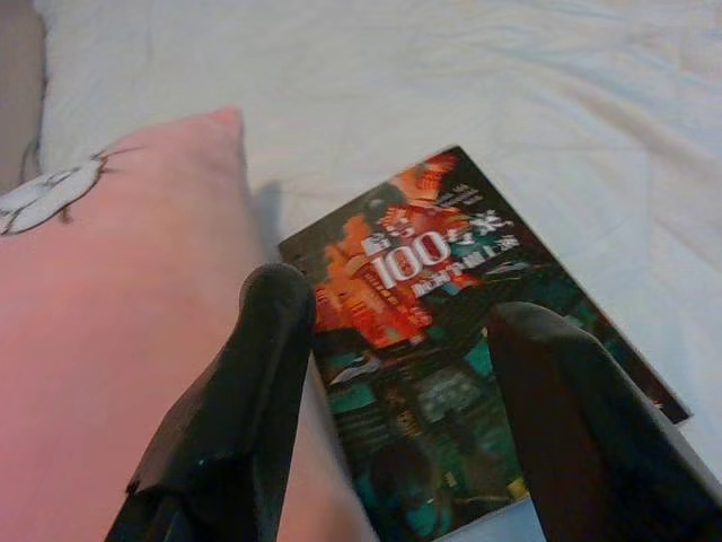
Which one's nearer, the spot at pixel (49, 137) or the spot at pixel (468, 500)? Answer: spot at pixel (468, 500)
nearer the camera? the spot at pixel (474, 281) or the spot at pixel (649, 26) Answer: spot at pixel (474, 281)
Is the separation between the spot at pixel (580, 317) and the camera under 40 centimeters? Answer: Yes.
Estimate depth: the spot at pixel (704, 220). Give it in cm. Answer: 24.4
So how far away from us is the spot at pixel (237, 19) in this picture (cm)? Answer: 57.5
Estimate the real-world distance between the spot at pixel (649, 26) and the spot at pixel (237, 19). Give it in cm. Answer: 46.0
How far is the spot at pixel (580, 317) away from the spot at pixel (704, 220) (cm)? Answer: 8.9
